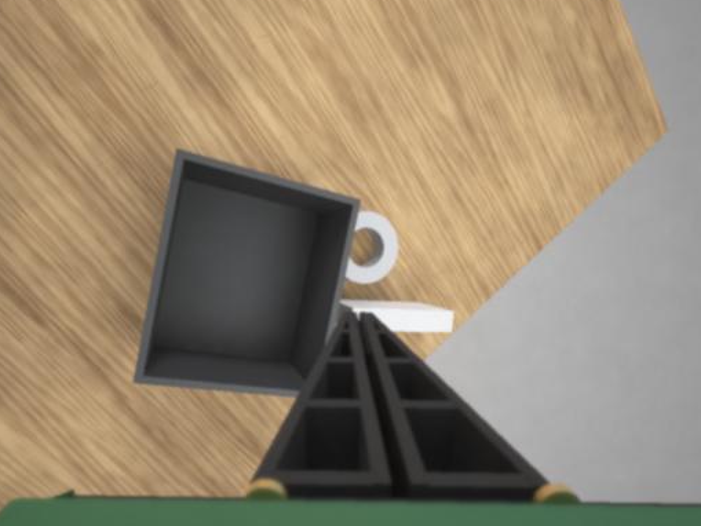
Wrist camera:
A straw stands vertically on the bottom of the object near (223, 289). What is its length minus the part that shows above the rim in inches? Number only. 2.8
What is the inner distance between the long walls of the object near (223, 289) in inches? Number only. 4.0
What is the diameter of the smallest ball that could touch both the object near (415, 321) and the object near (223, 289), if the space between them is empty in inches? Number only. 0.8
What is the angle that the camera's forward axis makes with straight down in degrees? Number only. 23
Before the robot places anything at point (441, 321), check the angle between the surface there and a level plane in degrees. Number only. 0
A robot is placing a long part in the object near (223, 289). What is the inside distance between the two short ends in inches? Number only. 4.8
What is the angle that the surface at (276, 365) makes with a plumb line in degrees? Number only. 1
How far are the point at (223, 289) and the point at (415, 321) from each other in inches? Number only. 5.7
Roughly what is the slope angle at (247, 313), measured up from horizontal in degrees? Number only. 0
